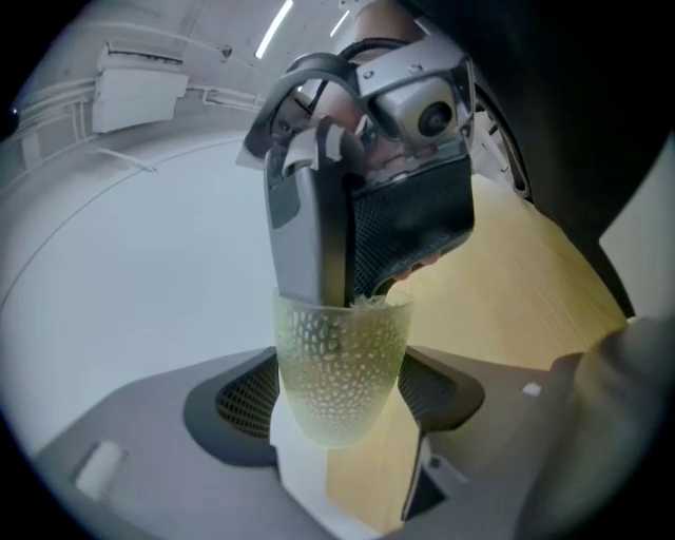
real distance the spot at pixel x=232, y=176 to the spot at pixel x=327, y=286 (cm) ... 127.6
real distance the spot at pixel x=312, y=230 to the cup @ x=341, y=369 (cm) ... 5.8
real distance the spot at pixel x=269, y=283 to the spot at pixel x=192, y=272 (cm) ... 27.9
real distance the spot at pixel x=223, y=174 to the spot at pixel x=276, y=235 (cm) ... 126.0
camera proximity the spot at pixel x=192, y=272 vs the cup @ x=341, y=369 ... cup @ x=341, y=369
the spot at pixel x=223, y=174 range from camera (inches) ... 34.1
